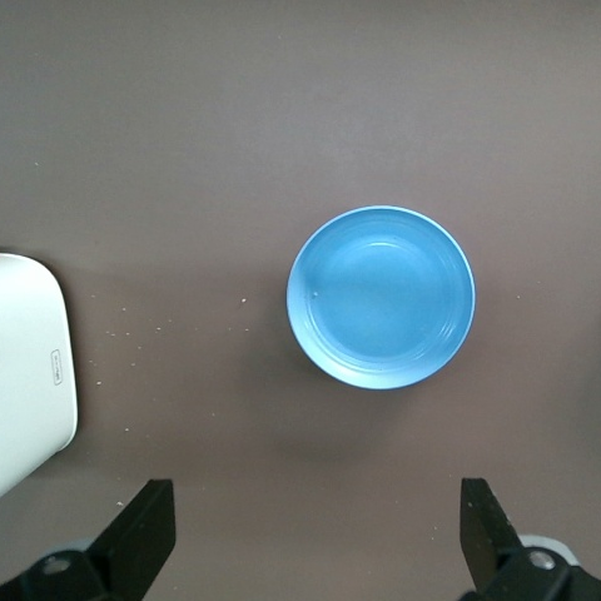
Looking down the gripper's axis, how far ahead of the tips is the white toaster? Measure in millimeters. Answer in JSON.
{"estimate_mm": 276}
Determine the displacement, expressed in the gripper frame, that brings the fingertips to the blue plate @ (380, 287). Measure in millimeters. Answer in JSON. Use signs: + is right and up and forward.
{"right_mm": 43, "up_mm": 50, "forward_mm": 372}
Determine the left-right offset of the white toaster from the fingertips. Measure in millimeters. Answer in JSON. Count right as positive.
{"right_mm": -302}
